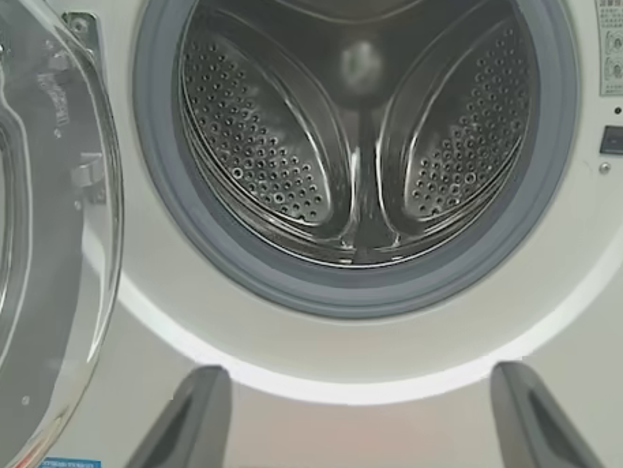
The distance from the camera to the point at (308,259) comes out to 57 cm.
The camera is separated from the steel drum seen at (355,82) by 83 cm.
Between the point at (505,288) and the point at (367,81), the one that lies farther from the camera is the point at (367,81).
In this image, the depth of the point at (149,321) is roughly 57 cm.
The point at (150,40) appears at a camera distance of 51 cm.
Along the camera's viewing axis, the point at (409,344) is 57 cm out.
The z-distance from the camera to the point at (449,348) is 57 cm.
